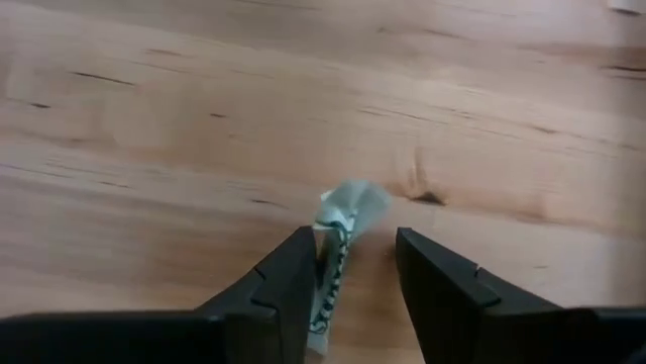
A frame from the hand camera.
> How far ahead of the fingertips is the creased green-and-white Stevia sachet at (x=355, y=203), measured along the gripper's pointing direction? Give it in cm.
0.7 cm
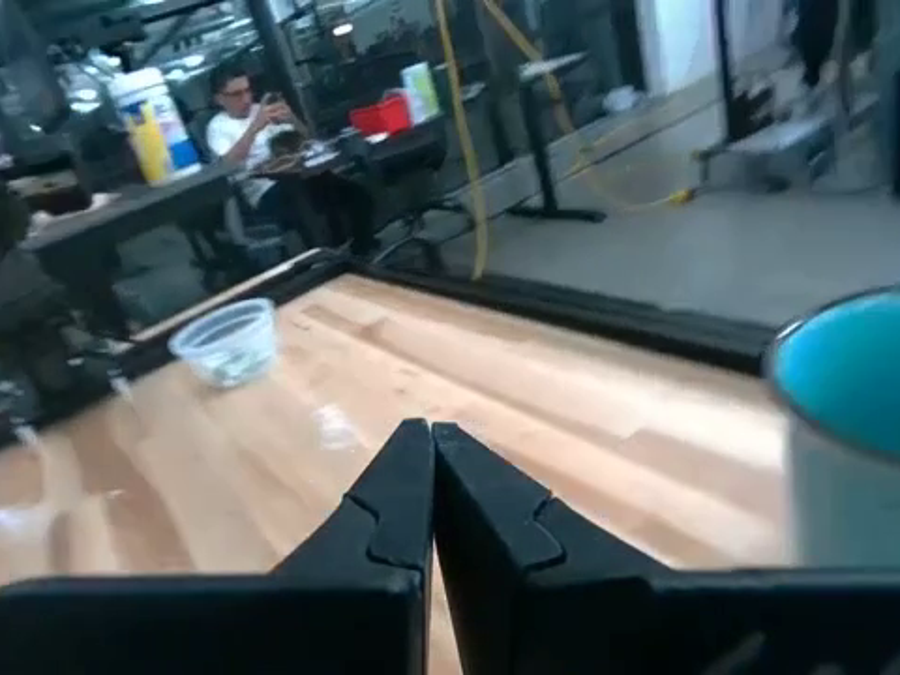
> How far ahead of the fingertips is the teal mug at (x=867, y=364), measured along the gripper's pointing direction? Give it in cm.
10.4 cm
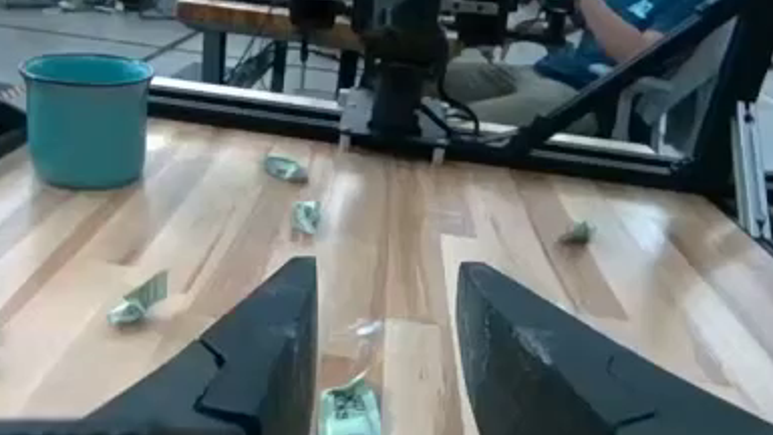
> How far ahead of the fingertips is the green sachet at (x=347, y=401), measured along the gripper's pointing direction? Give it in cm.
19.4 cm
